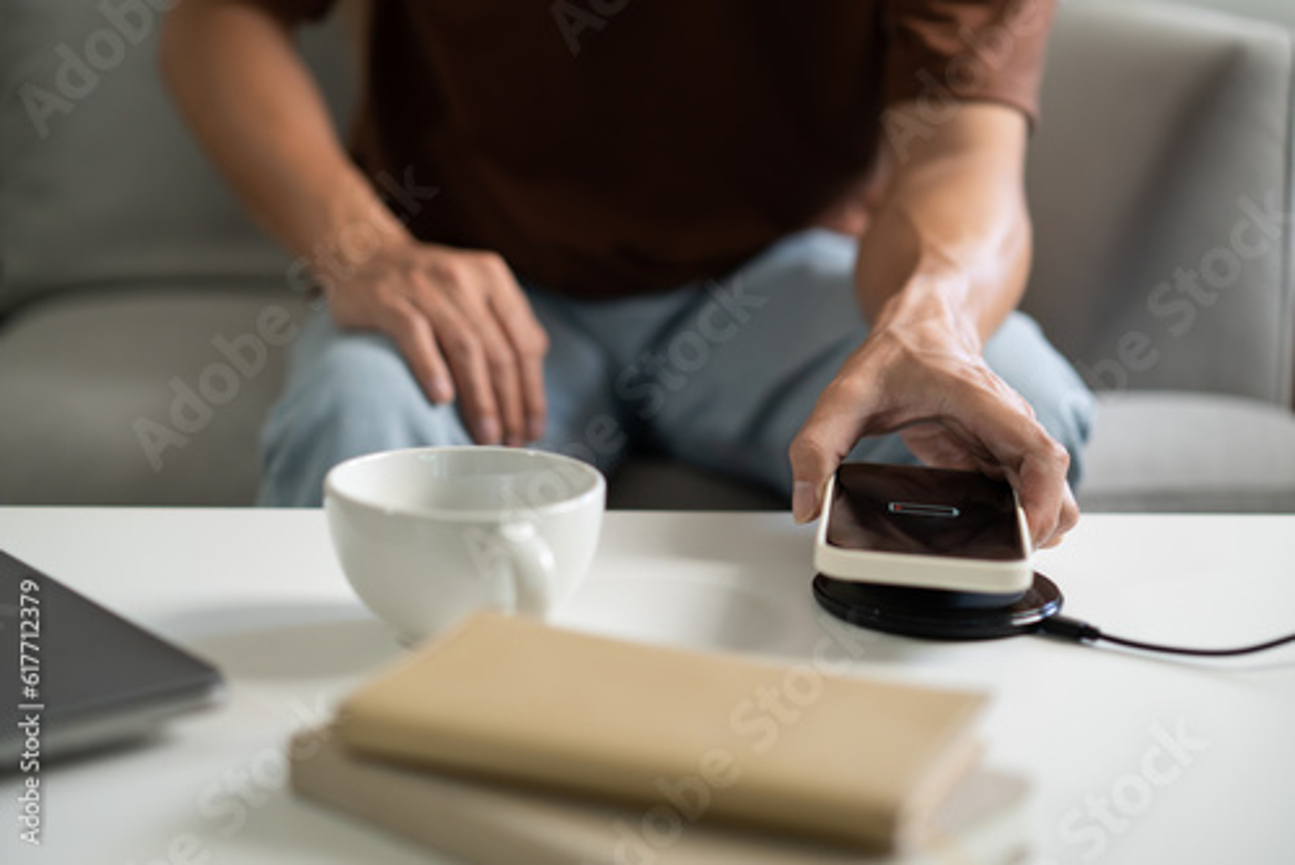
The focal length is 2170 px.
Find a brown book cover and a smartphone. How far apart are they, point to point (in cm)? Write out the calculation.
Brown book cover: pixel (672, 729), depth ≈ 62.4 cm
Smartphone: pixel (923, 529), depth ≈ 80.1 cm
Gap in the image plane ≈ 10.7 cm
Depth gap = 80.1 - 62.4 = 17.7 cm
Straight-line distance = √(gap in the image plane² + depth gap²) = √(10.7² + 17.7²) = 20.7 cm
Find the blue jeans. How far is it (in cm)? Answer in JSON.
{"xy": [643, 379], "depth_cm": 123.7}
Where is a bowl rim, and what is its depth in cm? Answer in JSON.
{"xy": [464, 511], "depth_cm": 79.3}
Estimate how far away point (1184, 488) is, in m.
1.291
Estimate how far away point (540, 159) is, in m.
1.297
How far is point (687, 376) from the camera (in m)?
1.213
